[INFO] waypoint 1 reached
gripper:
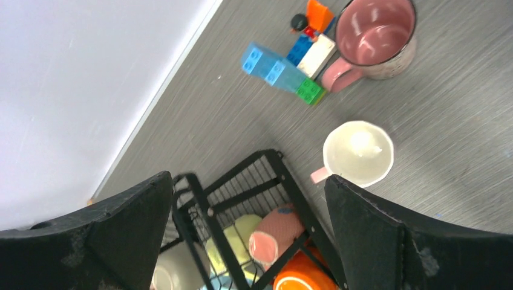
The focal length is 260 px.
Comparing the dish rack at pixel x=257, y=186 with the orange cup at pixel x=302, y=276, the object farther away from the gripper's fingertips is the orange cup.
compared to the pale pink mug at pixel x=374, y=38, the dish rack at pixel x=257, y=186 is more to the left in this shot.
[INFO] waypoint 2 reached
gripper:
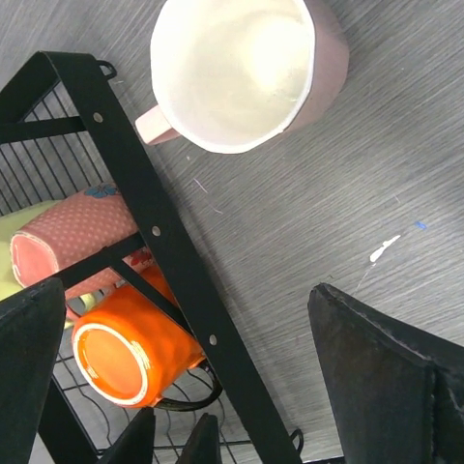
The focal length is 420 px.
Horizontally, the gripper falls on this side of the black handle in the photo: right
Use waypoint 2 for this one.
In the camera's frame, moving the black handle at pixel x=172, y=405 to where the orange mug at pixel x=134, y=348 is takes 0.020 m to the left, 0.084 m up and 0.109 m back.
